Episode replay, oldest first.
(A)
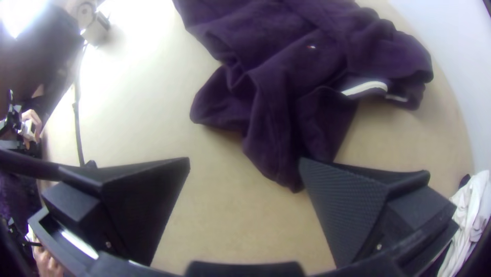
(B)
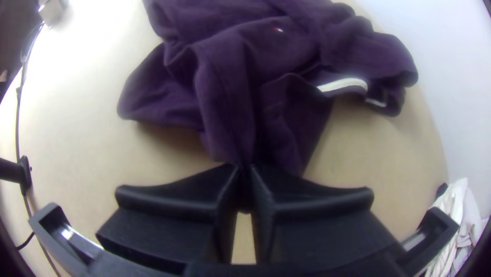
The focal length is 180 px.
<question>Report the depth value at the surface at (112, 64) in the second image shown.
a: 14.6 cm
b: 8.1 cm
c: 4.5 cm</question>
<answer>a</answer>
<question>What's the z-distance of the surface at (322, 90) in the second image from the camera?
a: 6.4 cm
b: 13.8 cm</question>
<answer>b</answer>
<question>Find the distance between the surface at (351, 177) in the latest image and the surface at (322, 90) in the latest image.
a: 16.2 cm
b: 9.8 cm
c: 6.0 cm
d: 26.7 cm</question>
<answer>b</answer>
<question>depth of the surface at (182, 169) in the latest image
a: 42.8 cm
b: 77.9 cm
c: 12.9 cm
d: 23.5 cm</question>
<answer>c</answer>
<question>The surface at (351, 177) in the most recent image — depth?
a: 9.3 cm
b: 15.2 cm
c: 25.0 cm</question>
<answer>b</answer>
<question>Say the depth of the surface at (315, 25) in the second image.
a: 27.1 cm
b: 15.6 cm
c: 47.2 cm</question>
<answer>b</answer>
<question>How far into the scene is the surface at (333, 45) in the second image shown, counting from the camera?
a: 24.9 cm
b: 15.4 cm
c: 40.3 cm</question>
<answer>b</answer>
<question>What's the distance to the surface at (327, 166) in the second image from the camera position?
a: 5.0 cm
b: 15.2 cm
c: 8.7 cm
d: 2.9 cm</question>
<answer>b</answer>
